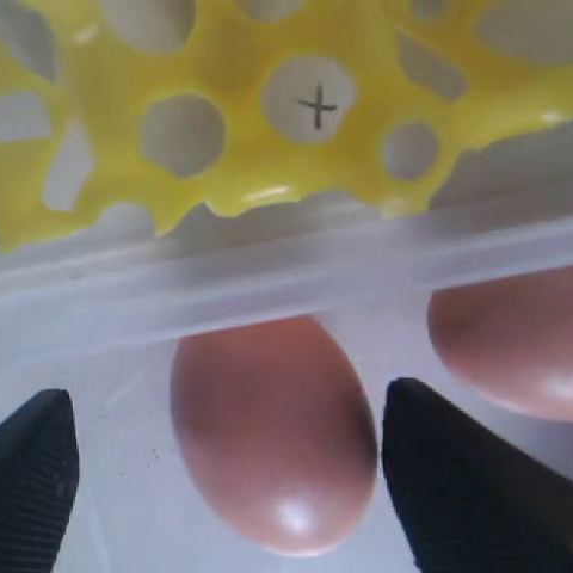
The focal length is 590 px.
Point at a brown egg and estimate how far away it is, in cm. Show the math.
Position in the image: (273, 420)
Endpoints: (185, 458), (373, 424)
Size in pixels = √((373 − 185)² + (458 − 424)²) = 191 px
True size ≈ 3.7 cm
Distance = focal length × true size ÷ size in pixels = 590 × 3.7 ÷ 191 = 11.4 cm
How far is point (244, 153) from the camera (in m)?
0.112
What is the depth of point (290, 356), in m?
0.113
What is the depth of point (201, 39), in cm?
12.6
